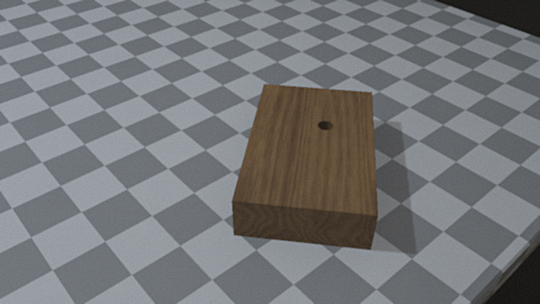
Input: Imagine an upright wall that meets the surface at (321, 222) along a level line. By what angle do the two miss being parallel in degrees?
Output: 0 deg
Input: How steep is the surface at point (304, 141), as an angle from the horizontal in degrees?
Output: 0 deg
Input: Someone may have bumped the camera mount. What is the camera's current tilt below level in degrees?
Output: 39 deg
